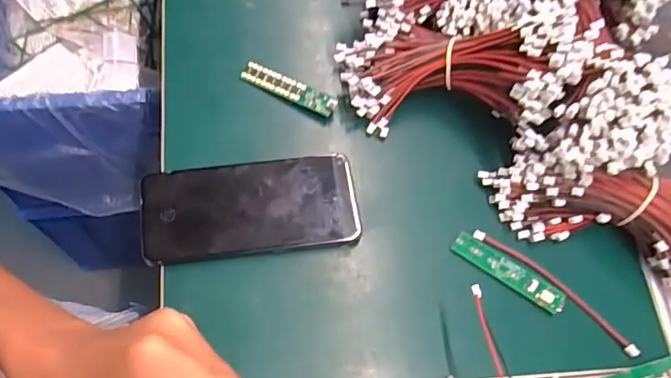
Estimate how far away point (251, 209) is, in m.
0.360
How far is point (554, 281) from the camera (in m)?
0.357
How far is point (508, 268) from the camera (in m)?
0.353
